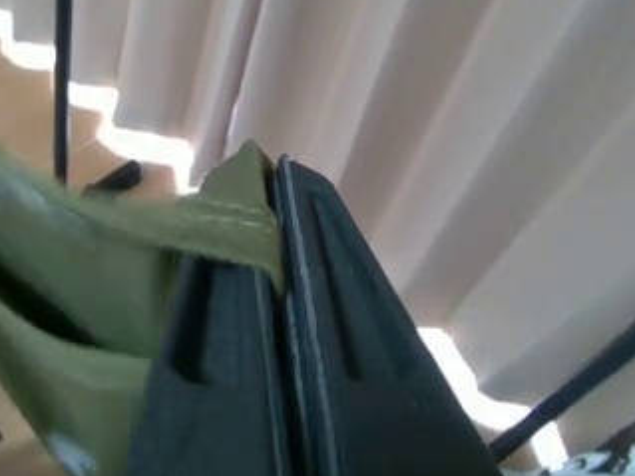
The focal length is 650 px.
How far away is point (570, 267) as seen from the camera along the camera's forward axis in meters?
0.909

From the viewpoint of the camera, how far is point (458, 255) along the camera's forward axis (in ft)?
3.283

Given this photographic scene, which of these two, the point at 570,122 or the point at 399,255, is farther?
the point at 399,255

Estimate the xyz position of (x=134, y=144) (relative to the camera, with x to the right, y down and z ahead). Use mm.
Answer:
(-360, -183, 1243)

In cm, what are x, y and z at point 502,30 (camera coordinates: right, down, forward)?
(21.1, -23.9, 77.7)

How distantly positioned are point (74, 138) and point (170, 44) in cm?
30.6

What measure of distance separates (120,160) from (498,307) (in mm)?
725

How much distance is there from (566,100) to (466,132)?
129 millimetres

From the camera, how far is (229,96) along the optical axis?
1.056m

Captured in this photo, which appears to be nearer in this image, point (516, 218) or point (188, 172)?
point (516, 218)

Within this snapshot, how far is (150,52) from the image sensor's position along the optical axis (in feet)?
3.626

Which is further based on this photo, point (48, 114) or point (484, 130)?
point (48, 114)

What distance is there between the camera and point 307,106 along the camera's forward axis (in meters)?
1.001

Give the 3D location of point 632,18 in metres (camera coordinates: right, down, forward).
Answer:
(0.316, -0.223, 0.701)

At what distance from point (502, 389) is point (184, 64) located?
0.750 metres

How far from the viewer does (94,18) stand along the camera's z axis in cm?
117.4

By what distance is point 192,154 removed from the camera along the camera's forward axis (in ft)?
3.904

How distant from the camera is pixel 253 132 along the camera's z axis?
3.551 feet

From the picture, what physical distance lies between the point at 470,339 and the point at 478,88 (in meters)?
0.431

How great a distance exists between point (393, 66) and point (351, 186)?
0.725 feet

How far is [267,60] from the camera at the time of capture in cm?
97.4
